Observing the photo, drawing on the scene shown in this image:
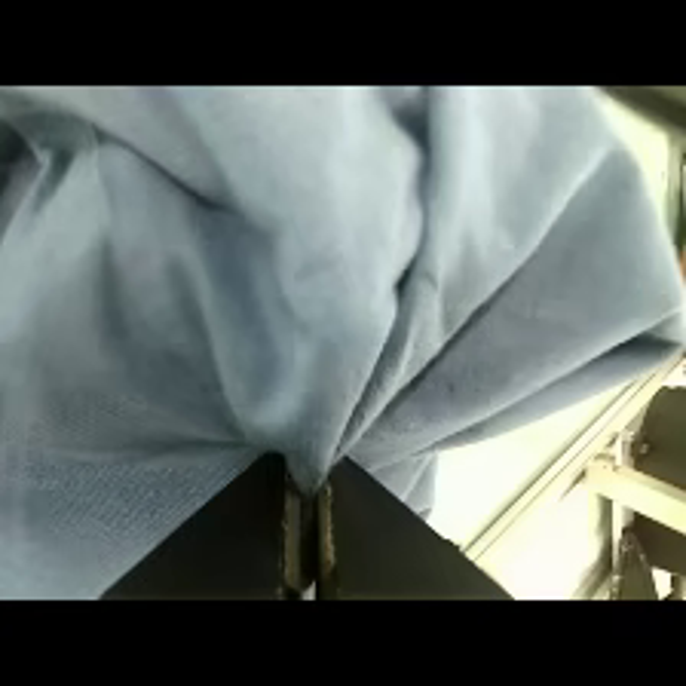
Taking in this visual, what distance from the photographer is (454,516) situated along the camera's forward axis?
0.39 metres

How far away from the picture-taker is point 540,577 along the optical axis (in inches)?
19.12

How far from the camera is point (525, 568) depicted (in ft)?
1.52

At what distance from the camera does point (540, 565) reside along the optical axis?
483 millimetres

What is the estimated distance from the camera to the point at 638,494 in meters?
0.51
